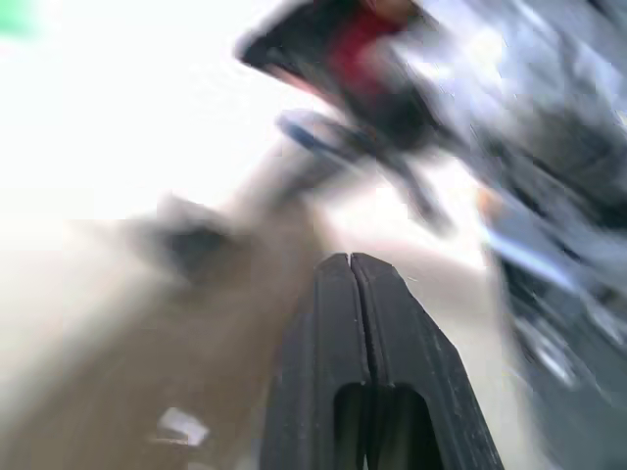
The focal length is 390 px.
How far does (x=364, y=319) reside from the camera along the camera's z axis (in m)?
0.067

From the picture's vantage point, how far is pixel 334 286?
74mm

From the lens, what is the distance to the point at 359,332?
64 mm

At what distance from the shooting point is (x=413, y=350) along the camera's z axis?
0.200 feet

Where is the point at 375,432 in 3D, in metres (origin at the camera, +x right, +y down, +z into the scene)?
(0.010, 0.030, 0.059)

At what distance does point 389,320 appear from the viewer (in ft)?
0.215

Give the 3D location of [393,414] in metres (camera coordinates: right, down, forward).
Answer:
(0.012, 0.027, 0.057)

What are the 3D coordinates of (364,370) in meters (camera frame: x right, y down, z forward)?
(0.008, 0.021, 0.059)

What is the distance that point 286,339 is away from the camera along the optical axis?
69 millimetres

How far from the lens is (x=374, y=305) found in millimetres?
69

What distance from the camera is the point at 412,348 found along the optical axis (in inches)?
2.42

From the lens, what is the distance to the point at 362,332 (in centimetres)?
6.4
